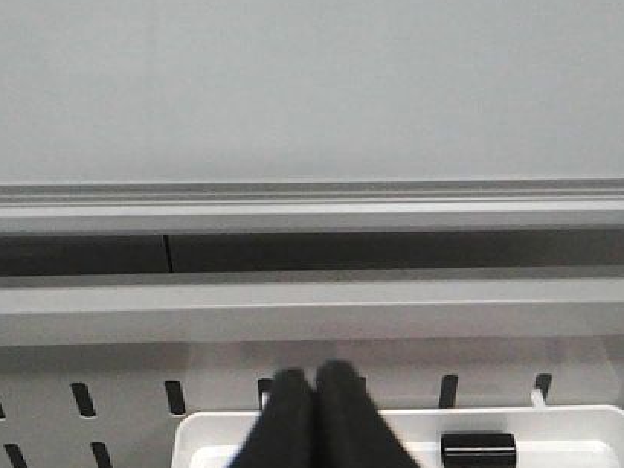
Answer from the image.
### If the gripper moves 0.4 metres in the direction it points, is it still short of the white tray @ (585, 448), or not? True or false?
False

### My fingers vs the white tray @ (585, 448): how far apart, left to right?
Roughly 0.119 metres to the right.

